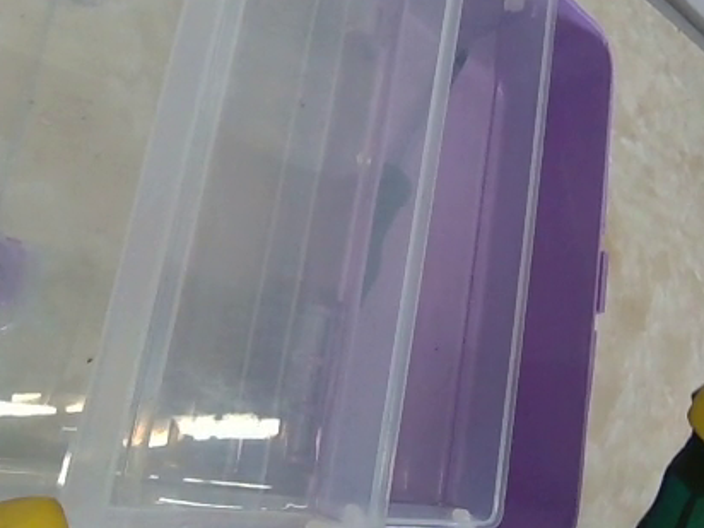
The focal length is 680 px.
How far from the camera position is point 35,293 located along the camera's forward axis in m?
0.231

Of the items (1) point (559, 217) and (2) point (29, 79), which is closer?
(2) point (29, 79)

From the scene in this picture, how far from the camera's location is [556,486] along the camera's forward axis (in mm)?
305

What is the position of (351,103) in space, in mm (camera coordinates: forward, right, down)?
(325, 0, -76)

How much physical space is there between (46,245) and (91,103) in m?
0.054

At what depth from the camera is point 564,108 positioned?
0.351 meters

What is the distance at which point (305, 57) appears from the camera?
31.1 cm

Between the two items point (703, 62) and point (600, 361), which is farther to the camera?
point (703, 62)

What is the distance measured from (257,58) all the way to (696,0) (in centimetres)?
49.7

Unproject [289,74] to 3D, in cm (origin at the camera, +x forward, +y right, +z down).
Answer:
(30.4, -2.7, -8.4)

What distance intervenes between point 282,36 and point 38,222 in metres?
0.134

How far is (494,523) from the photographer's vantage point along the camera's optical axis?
21.6cm

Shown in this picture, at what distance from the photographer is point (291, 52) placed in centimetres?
30.6

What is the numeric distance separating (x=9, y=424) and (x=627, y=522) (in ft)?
1.346

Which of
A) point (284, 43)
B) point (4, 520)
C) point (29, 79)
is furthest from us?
point (284, 43)

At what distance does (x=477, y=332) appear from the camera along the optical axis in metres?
0.370

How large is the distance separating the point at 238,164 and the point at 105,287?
2.93 inches

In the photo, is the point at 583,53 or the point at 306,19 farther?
the point at 583,53

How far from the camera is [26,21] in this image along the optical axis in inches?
9.37

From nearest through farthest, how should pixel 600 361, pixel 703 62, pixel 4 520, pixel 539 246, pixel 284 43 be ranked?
pixel 4 520, pixel 284 43, pixel 539 246, pixel 600 361, pixel 703 62

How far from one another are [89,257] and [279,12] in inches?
5.43

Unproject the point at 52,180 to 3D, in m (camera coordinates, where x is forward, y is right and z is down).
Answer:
(0.238, -0.102, -0.028)

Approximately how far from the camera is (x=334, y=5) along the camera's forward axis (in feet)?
1.067
